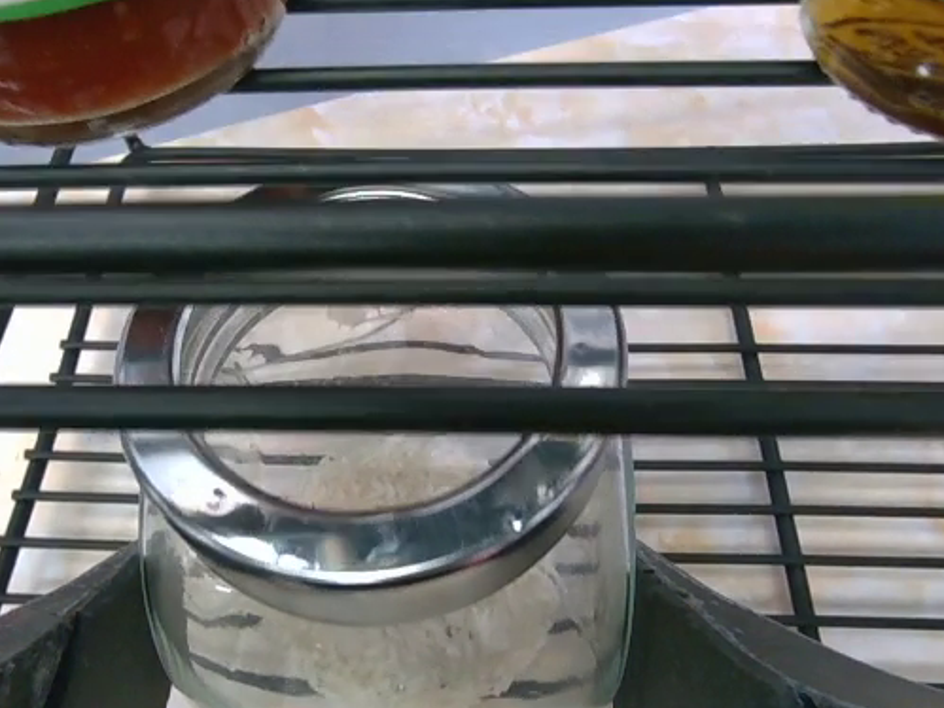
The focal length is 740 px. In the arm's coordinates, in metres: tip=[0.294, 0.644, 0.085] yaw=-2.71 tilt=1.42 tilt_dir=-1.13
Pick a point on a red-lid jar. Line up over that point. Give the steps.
Red-lid jar: at (19, 63)
Going straight down, the gripper lands at: (408, 638)
Gap right in the picture ≈ -0.034 m
Gap up in the picture ≈ 0.011 m
Picture right, in the arm's axes = (cos(yaw), sin(yaw)) = (cos(-2.71), sin(-2.71)) = (-0.908, -0.418)
Picture up, in the arm's axes = (-sin(yaw), cos(yaw)) = (0.418, -0.908)
Move = gap right * picture right + gap up * picture up = -0.034 * (-0.908, -0.418) + 0.011 * (0.418, -0.908) = (0.035, 0.004) m
Target = tip + move = (0.294, 0.644) + (0.035, 0.004) = (0.329, 0.648) m
Distance to move = sqrt(0.035^2 + 0.004^2) = 0.035 m
Lined up to begin with (within 0.02 m)? 0.035 >= 0.02, so no
